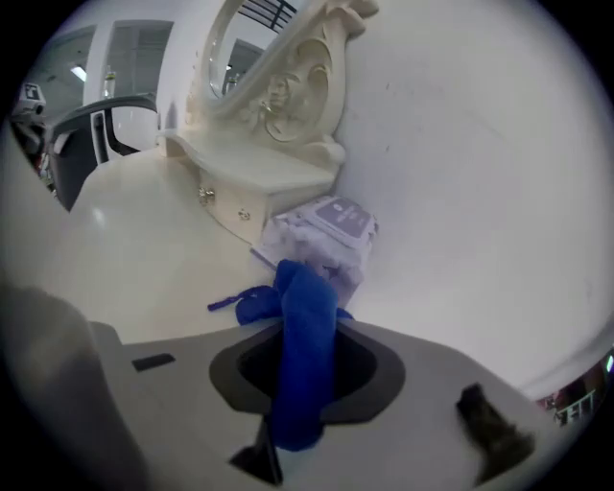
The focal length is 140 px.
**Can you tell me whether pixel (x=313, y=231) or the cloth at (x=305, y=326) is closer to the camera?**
The cloth at (x=305, y=326)

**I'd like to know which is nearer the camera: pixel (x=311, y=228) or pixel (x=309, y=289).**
Pixel (x=309, y=289)

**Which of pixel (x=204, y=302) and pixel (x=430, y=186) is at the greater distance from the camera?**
Pixel (x=430, y=186)

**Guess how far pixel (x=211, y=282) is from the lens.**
5.2 inches

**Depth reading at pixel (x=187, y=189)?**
9.2 inches

